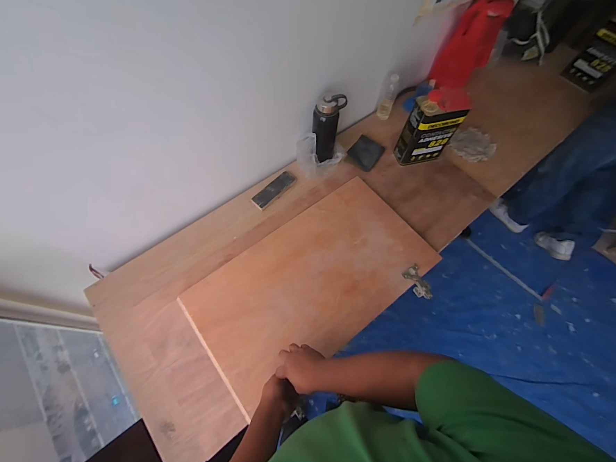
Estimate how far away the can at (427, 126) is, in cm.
96.0
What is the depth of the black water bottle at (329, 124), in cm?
94.8
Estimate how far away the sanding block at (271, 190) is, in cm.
99.3
